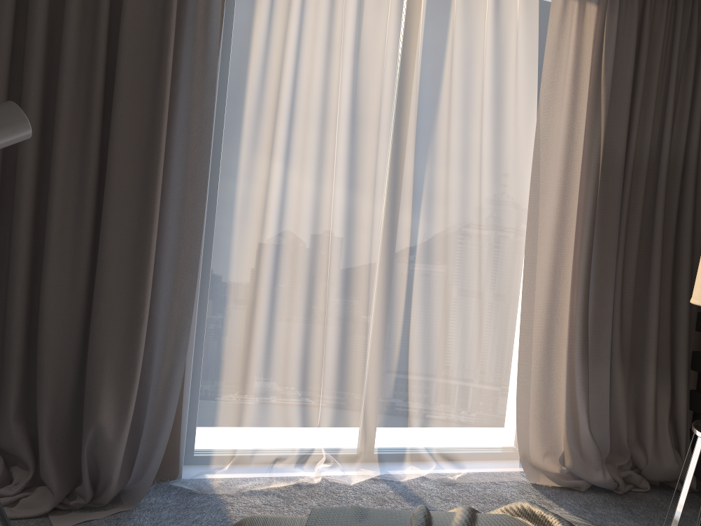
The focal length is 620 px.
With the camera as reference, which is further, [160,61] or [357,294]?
[357,294]

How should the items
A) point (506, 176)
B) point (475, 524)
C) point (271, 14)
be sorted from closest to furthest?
point (475, 524) < point (271, 14) < point (506, 176)

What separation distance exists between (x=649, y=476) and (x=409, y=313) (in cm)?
143

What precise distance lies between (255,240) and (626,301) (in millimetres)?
1803

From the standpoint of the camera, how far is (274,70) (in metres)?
2.54

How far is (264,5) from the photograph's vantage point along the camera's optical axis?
257 centimetres

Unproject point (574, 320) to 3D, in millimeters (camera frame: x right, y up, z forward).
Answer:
(1088, -282, 2901)

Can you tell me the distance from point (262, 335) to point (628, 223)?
185 centimetres

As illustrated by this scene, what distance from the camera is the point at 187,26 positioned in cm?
245

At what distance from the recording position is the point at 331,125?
260 centimetres

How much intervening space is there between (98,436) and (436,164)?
1.72 meters

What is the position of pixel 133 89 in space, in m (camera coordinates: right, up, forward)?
(-0.80, 0.65, 2.39)

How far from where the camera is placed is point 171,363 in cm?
249

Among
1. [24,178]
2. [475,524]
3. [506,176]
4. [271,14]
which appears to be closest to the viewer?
[475,524]

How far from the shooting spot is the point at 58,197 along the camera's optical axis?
2.34 metres

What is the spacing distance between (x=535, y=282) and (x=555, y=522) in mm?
1892

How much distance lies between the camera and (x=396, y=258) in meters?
2.72

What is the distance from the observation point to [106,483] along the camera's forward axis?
93.3 inches

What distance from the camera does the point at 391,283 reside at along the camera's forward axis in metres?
2.75

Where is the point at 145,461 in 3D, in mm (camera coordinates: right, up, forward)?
(-794, -772, 2502)

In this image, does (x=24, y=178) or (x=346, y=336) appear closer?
(x=24, y=178)

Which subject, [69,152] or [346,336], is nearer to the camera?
[69,152]

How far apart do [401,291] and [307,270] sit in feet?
1.39
